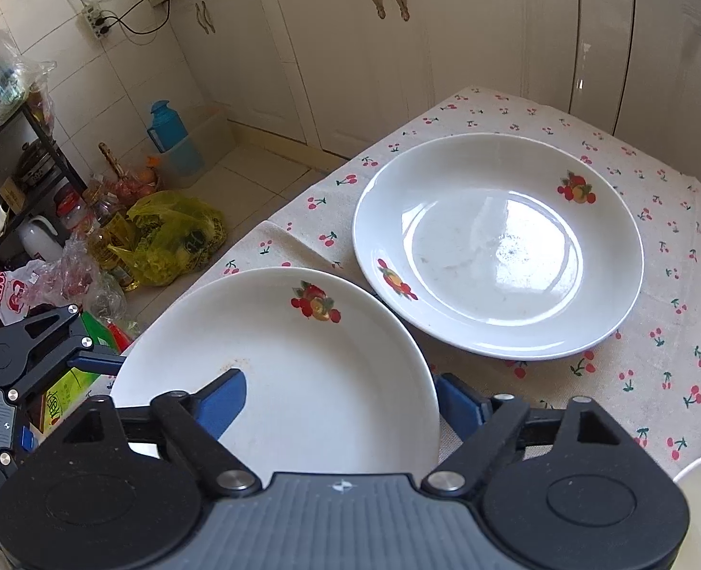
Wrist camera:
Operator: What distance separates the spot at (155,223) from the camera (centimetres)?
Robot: 106.8 centimetres.
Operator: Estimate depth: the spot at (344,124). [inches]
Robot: 38.1 inches.
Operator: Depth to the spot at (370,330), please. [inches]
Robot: 6.4 inches.
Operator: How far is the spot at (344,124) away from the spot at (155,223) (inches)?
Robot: 27.5 inches.
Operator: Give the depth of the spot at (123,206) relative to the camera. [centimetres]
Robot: 112.6 centimetres.
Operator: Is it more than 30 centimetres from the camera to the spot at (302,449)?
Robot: Nope.
